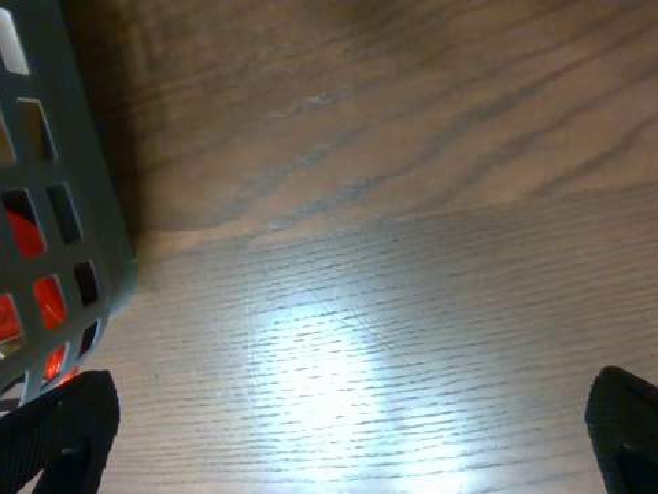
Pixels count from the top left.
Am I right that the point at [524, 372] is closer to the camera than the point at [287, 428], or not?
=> yes
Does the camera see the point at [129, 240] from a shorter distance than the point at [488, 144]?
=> no
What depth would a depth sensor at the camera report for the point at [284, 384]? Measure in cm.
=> 25.6 centimetres
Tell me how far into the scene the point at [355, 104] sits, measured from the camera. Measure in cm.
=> 20.9 centimetres
